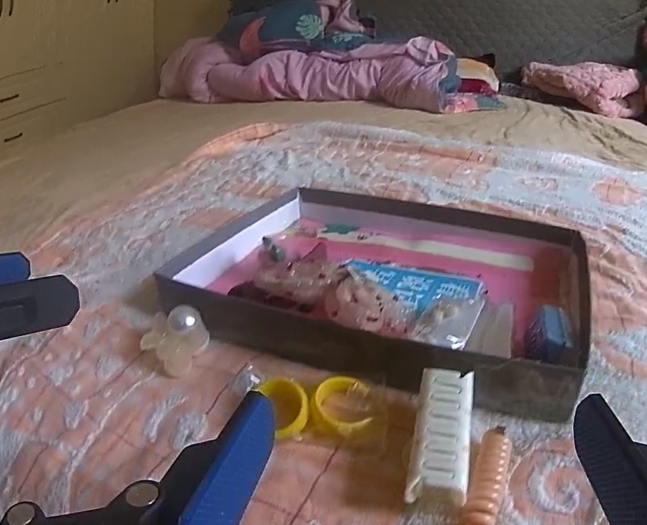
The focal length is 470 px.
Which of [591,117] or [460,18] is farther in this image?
[460,18]

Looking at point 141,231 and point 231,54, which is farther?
point 231,54

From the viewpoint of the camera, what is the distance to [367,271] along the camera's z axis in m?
0.400

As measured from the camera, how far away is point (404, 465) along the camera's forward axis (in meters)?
0.226

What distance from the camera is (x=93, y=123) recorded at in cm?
139.7

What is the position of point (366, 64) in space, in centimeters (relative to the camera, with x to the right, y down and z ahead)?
(11.4, -62.8, 138.3)

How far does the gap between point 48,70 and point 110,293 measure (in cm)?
242.1

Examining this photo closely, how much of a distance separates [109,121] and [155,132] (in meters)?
0.374

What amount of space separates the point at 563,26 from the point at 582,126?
874 millimetres

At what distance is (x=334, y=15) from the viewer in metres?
1.570

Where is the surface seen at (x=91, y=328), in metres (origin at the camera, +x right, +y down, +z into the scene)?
(-0.185, 0.048, 0.332)

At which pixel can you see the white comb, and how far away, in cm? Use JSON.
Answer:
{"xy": [443, 438], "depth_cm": 20.2}

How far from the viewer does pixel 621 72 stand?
1405 millimetres

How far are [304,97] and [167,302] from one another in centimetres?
126.7

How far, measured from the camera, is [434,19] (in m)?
1.905

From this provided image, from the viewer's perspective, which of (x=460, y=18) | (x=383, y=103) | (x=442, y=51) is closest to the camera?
(x=442, y=51)

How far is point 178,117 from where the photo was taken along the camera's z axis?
131.6 centimetres

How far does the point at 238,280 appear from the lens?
1.308 feet
